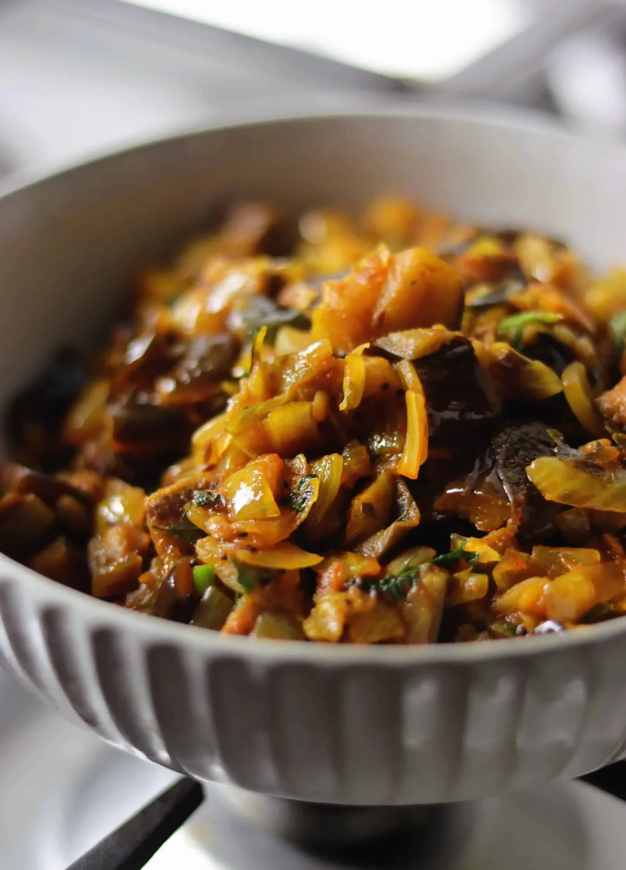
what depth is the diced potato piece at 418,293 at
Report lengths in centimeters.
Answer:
35.7 centimeters
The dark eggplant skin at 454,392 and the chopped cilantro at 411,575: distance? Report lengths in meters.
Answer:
0.048 meters
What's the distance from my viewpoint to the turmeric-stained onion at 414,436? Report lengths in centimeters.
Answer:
33.1 centimeters
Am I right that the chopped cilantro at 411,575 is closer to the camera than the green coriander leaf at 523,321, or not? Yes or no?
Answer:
yes
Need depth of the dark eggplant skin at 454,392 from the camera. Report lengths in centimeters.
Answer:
33.6 centimeters
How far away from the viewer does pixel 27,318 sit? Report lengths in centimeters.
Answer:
42.3 centimeters
